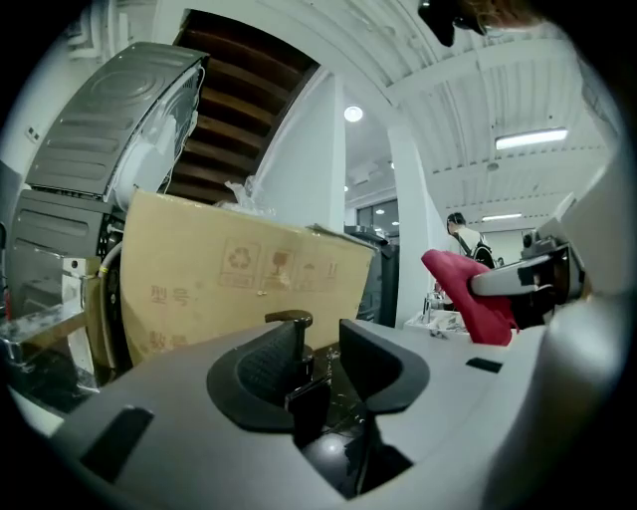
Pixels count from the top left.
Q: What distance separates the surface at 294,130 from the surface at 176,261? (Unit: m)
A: Roughly 1.564 metres in a straight line.
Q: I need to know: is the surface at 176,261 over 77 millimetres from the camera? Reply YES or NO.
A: YES
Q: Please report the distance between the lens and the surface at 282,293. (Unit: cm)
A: It's roughly 24.5 centimetres from the lens.
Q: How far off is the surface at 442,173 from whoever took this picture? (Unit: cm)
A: The depth is 213.5 centimetres.
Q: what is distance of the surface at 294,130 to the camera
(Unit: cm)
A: That's 121.3 centimetres.
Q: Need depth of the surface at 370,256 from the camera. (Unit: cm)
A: Estimated at 40.7 centimetres.
